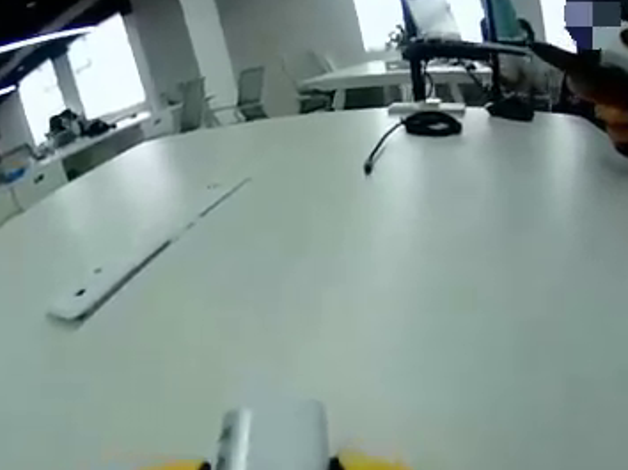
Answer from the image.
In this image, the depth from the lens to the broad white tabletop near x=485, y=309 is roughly 192 millimeters.
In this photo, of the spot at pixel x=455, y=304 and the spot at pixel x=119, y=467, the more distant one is the spot at pixel x=455, y=304.
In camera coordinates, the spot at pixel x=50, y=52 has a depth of 4951 millimeters.
